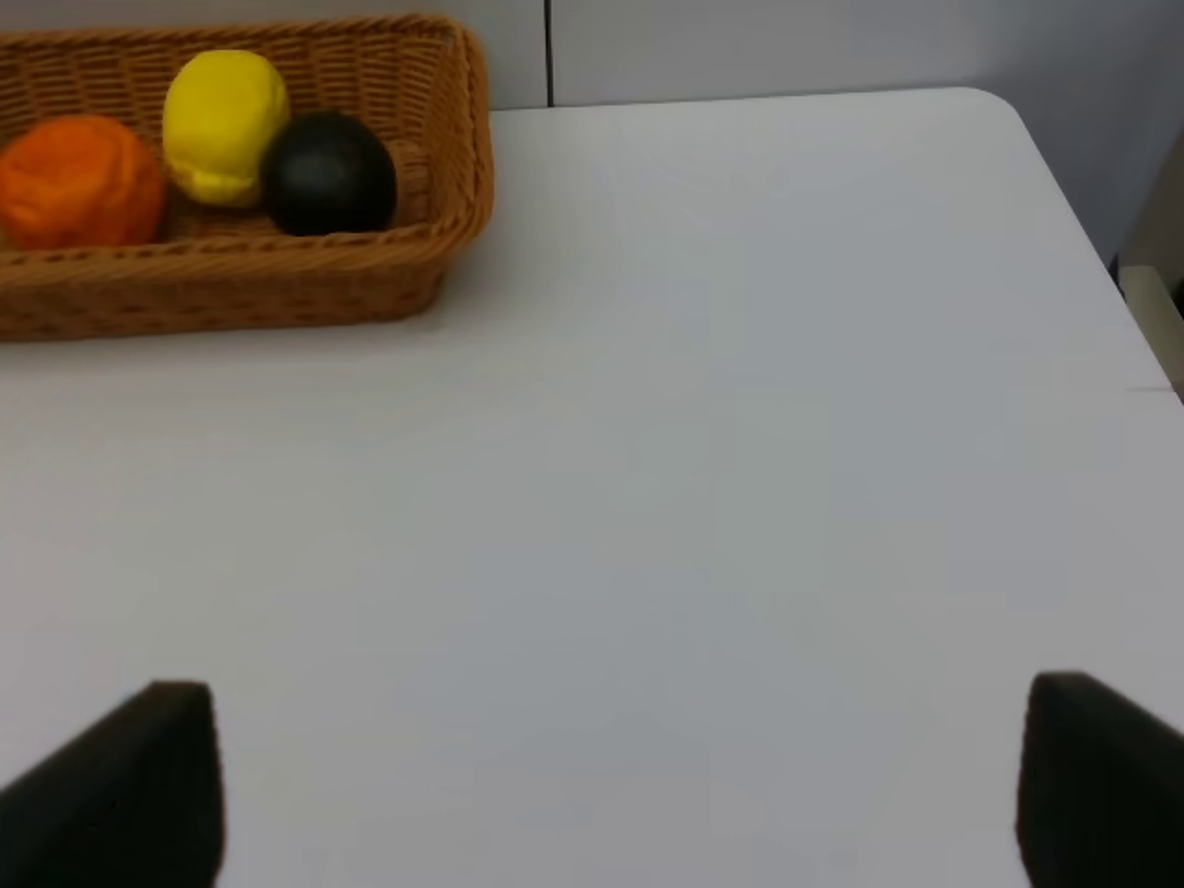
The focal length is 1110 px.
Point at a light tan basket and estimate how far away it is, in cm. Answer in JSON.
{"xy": [224, 276], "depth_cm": 46.9}
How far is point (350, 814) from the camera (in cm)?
37.2
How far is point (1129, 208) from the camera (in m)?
0.75
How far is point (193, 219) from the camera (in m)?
0.56
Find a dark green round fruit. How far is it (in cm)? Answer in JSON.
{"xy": [328, 172], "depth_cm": 51.2}
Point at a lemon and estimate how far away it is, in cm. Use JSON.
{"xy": [228, 124], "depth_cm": 52.9}
